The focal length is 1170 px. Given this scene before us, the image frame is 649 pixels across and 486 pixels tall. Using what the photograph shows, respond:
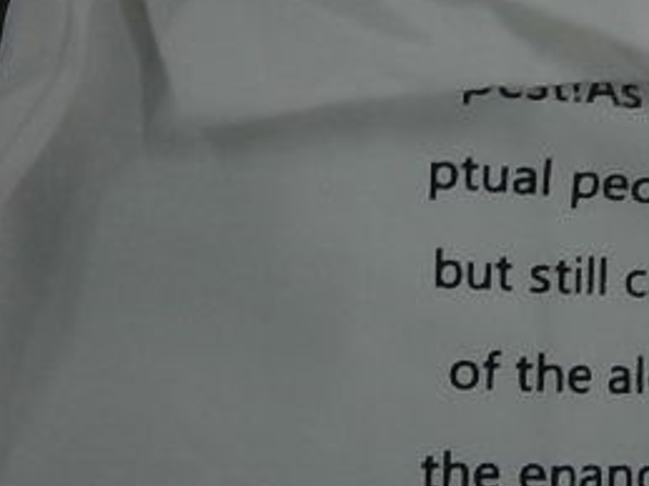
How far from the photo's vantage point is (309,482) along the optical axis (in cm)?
25.0

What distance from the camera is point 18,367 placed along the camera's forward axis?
24.0 cm

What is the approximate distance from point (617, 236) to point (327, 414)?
7.7 centimetres

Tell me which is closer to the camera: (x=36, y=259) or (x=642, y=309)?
(x=36, y=259)

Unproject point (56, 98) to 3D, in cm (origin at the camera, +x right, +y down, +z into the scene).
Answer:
(-5.1, -2.8, 23.3)

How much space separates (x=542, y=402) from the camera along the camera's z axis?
0.842ft

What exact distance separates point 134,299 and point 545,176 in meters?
0.092

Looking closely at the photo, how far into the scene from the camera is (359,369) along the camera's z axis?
251 mm

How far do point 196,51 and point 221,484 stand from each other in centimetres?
8.9

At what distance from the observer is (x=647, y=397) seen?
260 millimetres

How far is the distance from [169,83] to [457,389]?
0.089m

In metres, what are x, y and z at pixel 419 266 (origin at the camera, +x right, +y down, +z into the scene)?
(0.021, 0.005, 0.253)

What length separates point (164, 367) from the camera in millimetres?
246

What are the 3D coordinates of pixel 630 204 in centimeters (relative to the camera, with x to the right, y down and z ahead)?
(7.0, -0.9, 26.1)

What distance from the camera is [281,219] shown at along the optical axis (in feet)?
0.819

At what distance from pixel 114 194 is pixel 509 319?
3.48 inches

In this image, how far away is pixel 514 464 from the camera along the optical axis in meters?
0.256

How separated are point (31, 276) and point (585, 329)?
118 mm

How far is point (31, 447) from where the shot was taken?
241mm
